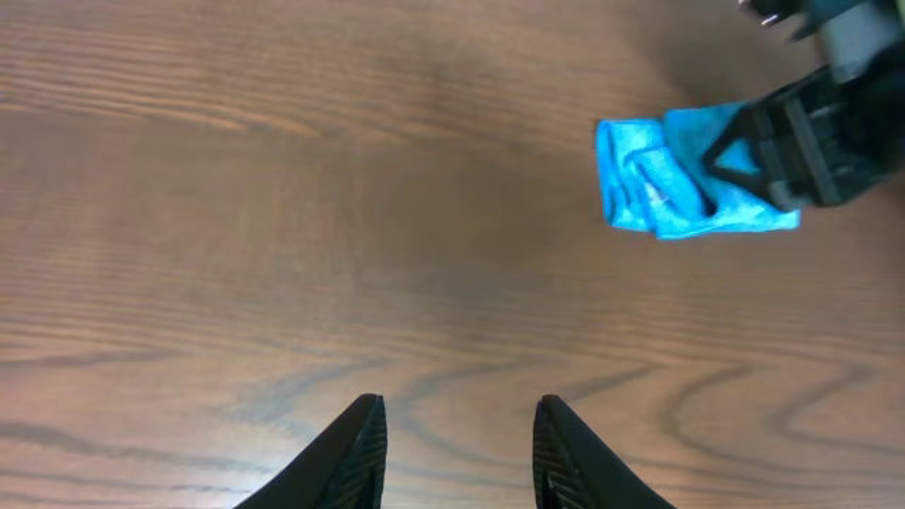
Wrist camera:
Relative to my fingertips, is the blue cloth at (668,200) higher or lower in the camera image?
higher
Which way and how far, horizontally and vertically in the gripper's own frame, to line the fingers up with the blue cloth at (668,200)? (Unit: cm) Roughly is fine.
17 centimeters right, 5 centimeters down
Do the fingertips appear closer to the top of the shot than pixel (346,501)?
yes
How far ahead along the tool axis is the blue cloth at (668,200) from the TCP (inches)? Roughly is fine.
approximately 11 inches
